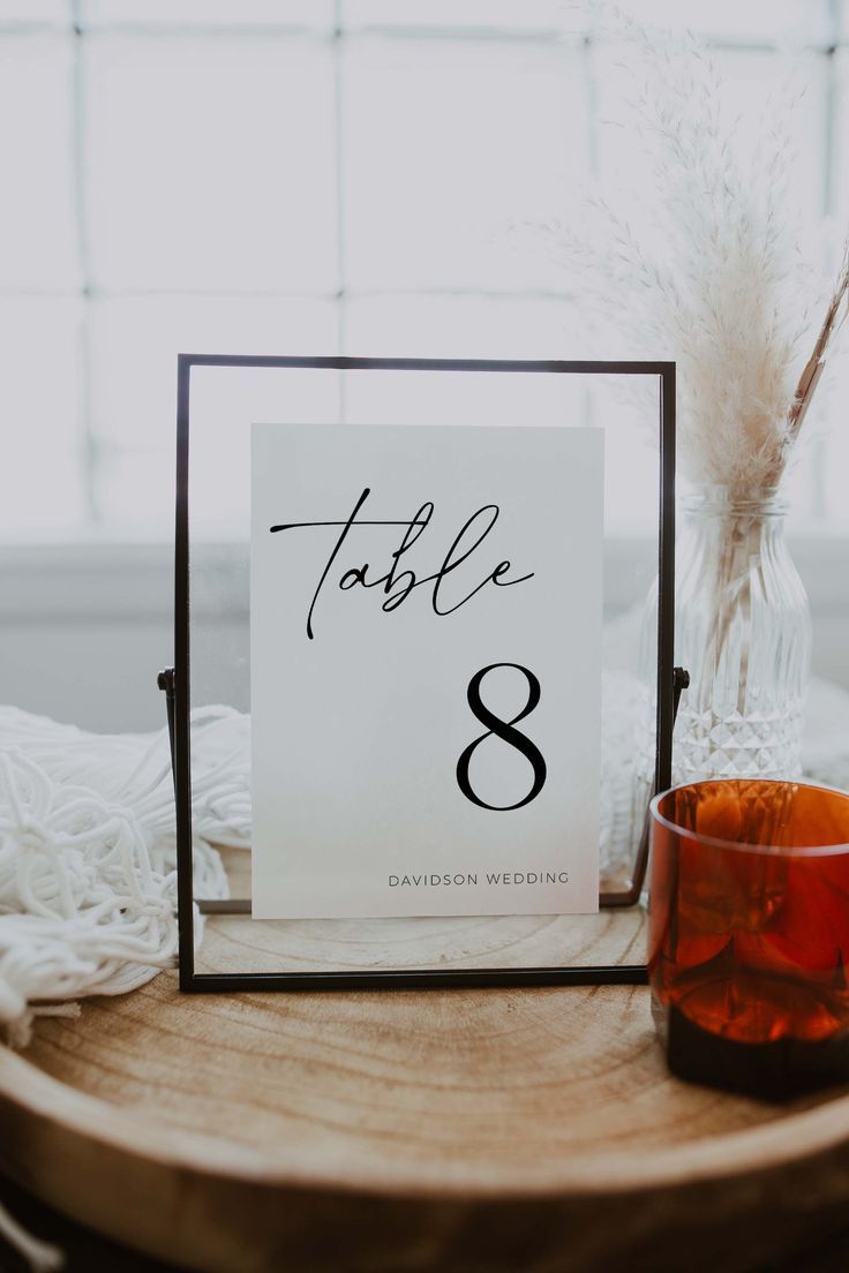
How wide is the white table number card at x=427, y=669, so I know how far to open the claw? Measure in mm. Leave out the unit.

128

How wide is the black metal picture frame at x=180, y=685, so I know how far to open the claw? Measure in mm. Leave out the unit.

189

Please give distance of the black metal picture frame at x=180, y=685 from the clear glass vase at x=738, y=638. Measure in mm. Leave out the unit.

233

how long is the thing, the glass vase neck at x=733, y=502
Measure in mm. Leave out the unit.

44

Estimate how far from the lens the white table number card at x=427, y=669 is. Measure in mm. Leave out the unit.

433

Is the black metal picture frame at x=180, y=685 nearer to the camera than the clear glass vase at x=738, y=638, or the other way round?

black metal picture frame

